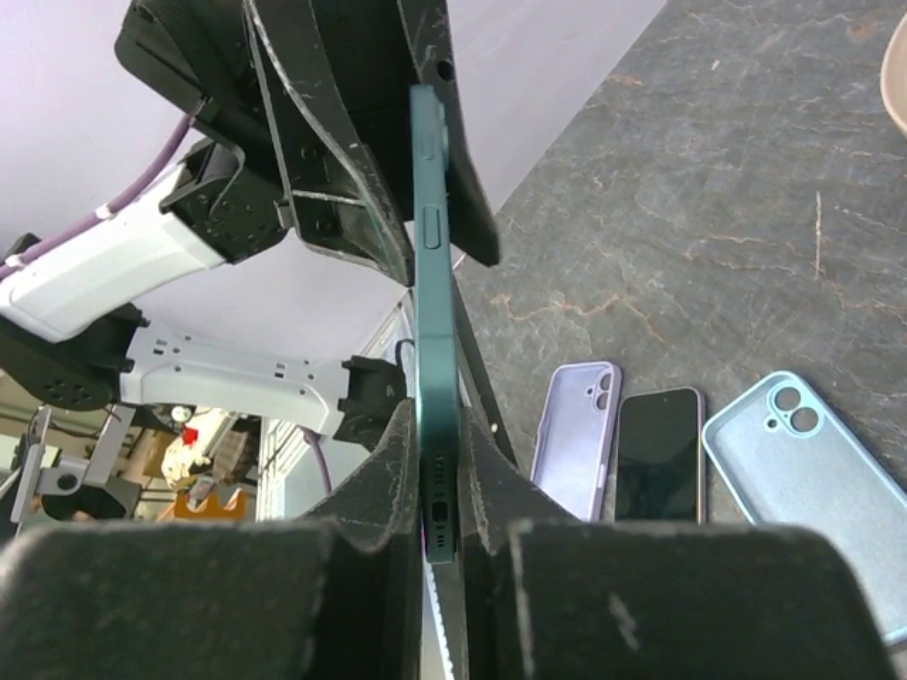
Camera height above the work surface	36.4 centimetres
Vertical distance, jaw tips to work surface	28.3 centimetres
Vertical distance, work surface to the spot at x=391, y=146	30.4 centimetres
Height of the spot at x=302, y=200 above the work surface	31.7 centimetres
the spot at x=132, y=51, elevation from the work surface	40.2 centimetres
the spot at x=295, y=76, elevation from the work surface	34.3 centimetres
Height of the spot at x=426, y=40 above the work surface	30.8 centimetres
